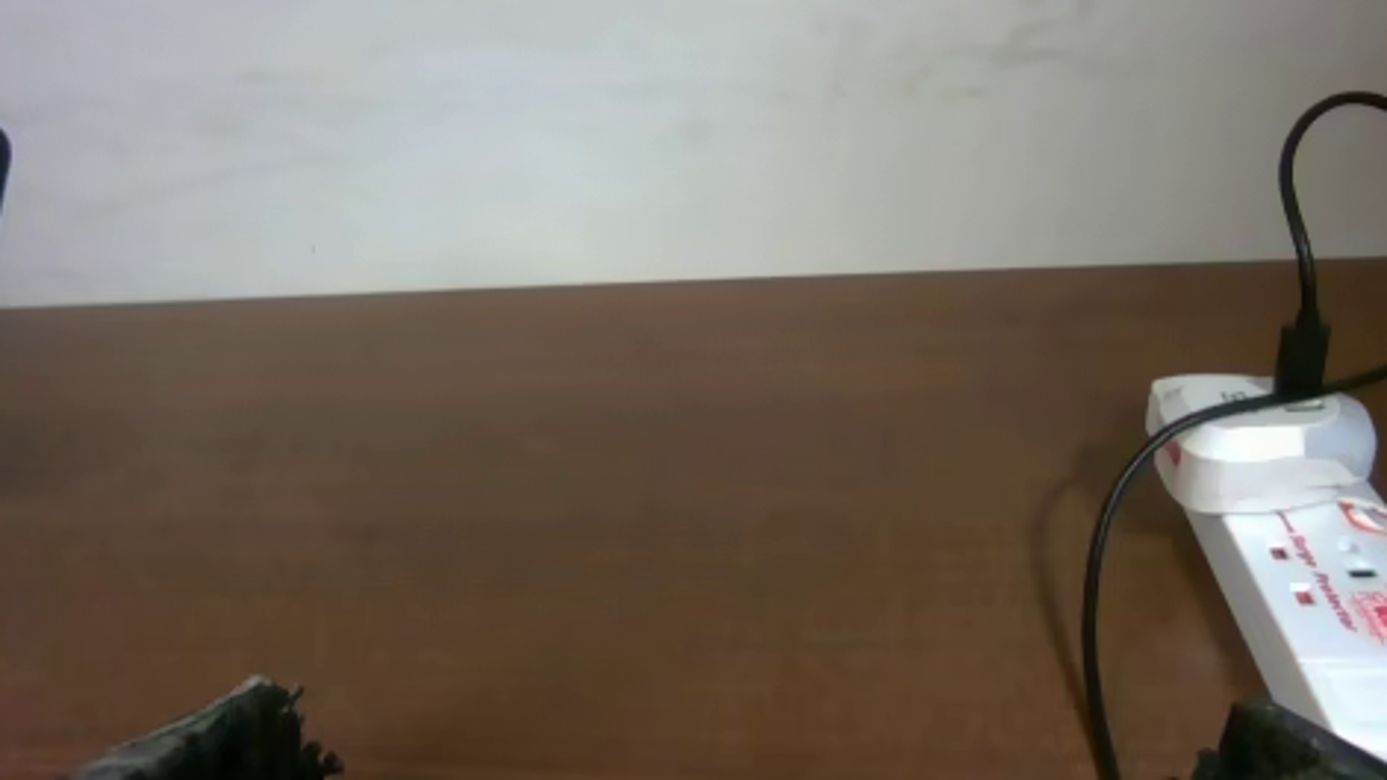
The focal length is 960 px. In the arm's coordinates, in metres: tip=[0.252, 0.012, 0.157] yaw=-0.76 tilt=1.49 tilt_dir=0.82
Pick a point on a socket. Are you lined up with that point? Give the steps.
Socket: pixel (1361, 601)
Spot straight below the gripper: below the picture
Offset right in the picture ≈ 0.178 m
Offset up in the picture ≈ 0.165 m
Picture right, in the arm's axes = (cos(yaw), sin(yaw)) = (cos(-0.76), sin(-0.76)) = (0.725, -0.689)
Picture up, in the arm's axes = (-sin(yaw), cos(yaw)) = (0.689, 0.725)
Move = offset right × picture right + offset up × picture up = 0.178 × (0.725, -0.689) + 0.165 × (0.689, 0.725) = (0.243, -0.003) m
New position = tip + move = (0.252, 0.012) + (0.243, -0.003) = (0.495, 0.009) m
Length of the move = √(0.243² + (-0.003)²) = 0.243 m
Lined up (within 0.02 m)? 0.243 ≥ 0.02, so no
